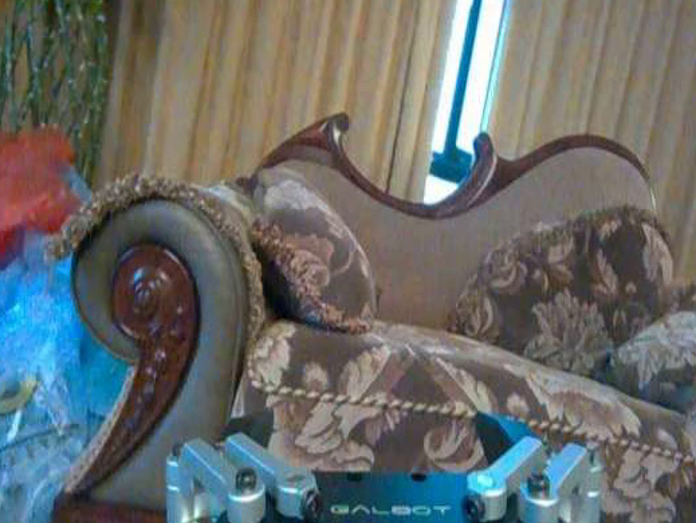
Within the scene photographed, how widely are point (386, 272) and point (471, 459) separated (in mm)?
836

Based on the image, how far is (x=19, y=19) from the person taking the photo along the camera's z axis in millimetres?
1440

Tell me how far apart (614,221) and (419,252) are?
698mm

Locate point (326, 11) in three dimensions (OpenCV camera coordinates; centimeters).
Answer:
(-10.3, -90.5, 211.2)

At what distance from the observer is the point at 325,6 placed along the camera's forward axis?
2109 mm

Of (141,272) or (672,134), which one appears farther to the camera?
(672,134)

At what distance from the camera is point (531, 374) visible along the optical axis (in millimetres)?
916

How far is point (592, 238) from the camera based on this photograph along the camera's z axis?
4.905 ft

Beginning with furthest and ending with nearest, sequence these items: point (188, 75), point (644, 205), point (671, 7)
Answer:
point (671, 7), point (188, 75), point (644, 205)

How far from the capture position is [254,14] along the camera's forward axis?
2081 millimetres

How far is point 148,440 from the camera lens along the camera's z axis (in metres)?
0.786

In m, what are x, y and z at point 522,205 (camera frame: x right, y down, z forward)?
(0.690, -0.164, 1.700)

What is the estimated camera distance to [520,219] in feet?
5.503

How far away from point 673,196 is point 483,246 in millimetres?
1553

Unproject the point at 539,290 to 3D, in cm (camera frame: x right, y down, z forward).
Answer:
(63.3, 7.2, 141.0)

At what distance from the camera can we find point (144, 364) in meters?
0.772

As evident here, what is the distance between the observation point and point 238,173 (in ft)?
6.653

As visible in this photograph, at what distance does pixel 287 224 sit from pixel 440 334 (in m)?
0.579

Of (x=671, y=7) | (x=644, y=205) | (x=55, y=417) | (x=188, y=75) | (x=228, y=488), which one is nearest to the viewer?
(x=228, y=488)

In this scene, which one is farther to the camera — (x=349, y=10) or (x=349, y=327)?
(x=349, y=10)

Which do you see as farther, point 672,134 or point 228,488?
point 672,134

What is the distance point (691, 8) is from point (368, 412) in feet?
8.788

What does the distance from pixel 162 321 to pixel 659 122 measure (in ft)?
8.761
